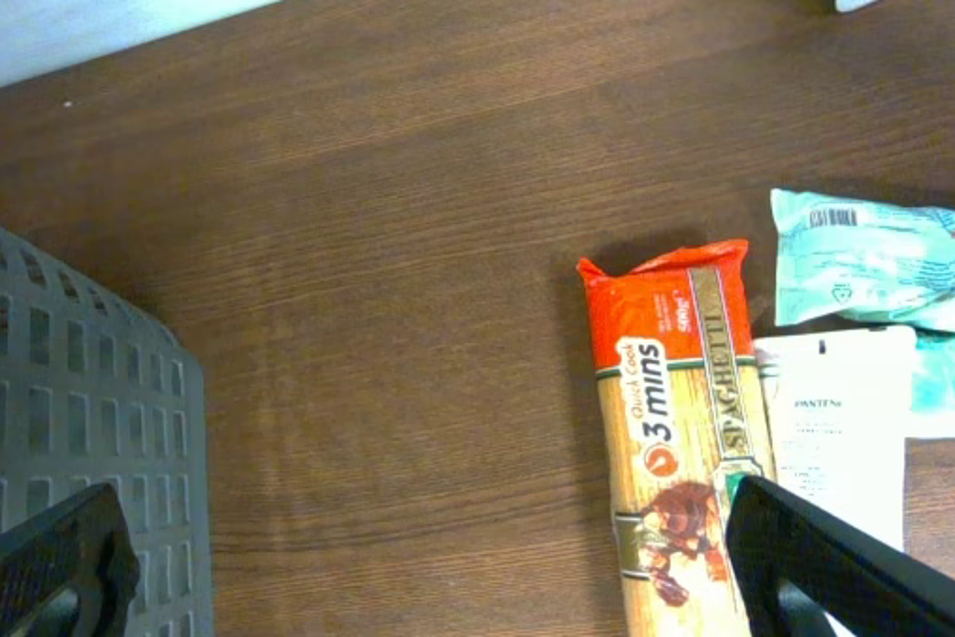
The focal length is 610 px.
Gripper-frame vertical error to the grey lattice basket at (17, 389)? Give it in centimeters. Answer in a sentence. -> The up/down move of the end effector in its own frame that lines it up with the grey lattice basket at (17, 389) is 6.1 centimetres down.
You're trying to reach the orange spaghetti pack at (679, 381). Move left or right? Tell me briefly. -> My answer: right.
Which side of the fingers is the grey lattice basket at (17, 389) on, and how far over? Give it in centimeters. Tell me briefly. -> About 15.8 centimetres to the left.
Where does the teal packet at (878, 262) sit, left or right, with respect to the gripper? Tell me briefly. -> From what I can see, right.
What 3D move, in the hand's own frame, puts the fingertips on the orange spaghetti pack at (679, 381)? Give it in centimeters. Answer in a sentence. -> It's 13.1 centimetres to the right, 10.9 centimetres down and 20.0 centimetres forward in the gripper's frame.
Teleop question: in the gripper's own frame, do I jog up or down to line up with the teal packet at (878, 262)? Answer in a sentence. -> For pointing at the teal packet at (878, 262), the required vertical shift in gripper coordinates is down.
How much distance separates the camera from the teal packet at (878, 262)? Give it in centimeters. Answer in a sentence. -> The depth is 32.1 centimetres.
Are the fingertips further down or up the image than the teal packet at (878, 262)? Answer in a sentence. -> The fingertips are further down in the image.
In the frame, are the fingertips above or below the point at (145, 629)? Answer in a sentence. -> In the frame, the fingertips are above the point at (145, 629).
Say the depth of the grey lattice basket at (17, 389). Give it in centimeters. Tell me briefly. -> Close to 23.2 centimetres.
